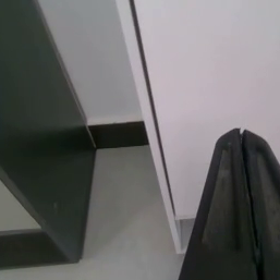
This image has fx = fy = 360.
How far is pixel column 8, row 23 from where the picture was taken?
around 39.6 cm
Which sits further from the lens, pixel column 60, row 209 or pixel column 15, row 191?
pixel column 60, row 209
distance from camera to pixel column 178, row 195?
around 37.6 cm
